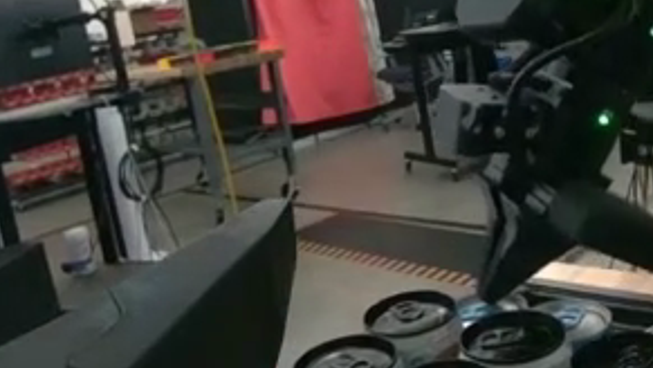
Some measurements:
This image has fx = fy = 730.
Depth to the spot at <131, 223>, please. 3.73 m.
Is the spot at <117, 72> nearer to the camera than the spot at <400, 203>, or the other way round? The spot at <117, 72>.
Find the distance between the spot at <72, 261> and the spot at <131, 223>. 0.35 m.
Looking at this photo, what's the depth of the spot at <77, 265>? 3.80 m.
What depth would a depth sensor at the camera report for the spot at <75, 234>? 3.80 m.
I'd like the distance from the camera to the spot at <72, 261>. 3.81 m.
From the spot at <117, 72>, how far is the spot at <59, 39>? 0.29 m.
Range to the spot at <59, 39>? 3.40 m.
